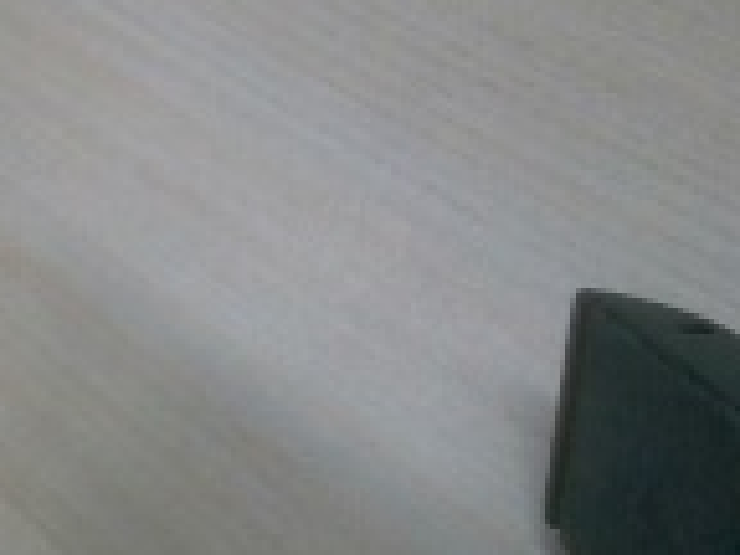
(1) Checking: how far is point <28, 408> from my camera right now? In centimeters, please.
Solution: ~12.6 centimeters
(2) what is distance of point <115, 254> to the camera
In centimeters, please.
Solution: ~13.4 centimeters
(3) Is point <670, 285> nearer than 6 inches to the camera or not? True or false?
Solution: true
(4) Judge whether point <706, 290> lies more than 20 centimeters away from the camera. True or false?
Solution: false
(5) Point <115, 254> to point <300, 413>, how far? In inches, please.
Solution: ~1.2 inches
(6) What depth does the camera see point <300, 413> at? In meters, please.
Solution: ~0.124 meters
